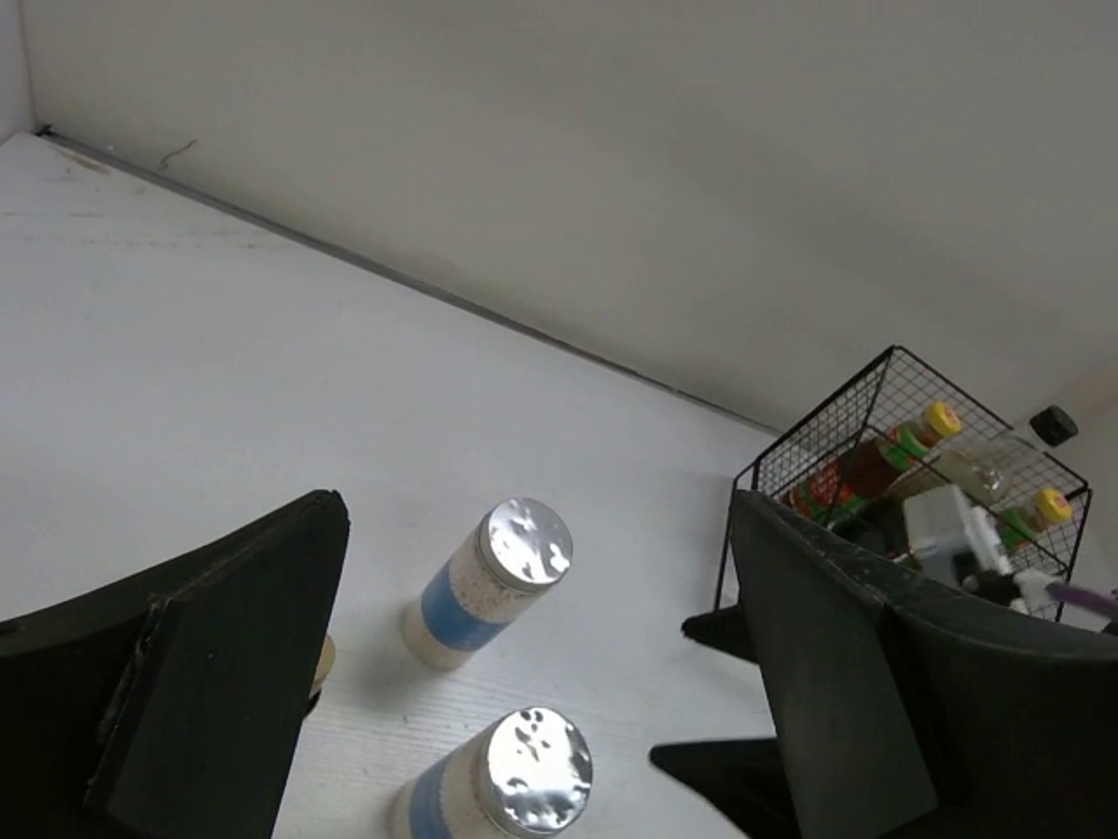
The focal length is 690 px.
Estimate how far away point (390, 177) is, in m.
0.631
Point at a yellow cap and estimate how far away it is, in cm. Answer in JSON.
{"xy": [1054, 506], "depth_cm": 60.6}
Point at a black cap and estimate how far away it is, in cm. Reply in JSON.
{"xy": [1054, 427], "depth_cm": 56.4}
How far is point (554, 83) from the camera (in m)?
0.569
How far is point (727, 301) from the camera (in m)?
0.746
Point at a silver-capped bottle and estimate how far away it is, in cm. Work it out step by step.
Pixel: (510, 560)
Edges: (457, 551), (514, 617)
Apparent size = sqrt((514 - 457)^2 + (617 - 551)^2) = 87 px
Physical size ≈ 5.2 cm
Depth = focal length * physical size / apparent size = 690 * 5.2 / 87 = 41.2 cm
